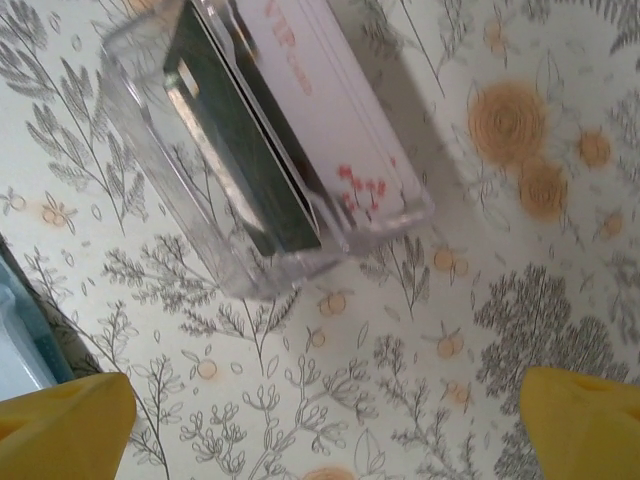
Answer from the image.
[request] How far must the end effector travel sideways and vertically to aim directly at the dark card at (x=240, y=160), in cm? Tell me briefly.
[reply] 3.1 cm to the left and 3.7 cm up, roughly.
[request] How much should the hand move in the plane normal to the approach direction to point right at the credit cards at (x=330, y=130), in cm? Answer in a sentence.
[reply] To line the gripper up with the credit cards at (x=330, y=130) in its own frame, it should move 0.2 cm to the right and 4.9 cm up.
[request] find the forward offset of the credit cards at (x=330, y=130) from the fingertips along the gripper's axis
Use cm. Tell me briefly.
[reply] 6.6 cm forward.
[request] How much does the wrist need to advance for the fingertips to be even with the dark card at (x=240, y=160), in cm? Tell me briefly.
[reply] 7.4 cm more.
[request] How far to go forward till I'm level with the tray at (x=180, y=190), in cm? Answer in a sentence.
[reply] I'd say 9.8 cm.
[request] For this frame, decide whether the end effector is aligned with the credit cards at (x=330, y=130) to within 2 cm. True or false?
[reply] false
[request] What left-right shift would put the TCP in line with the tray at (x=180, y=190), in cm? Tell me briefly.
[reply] Probably 6.4 cm to the left.
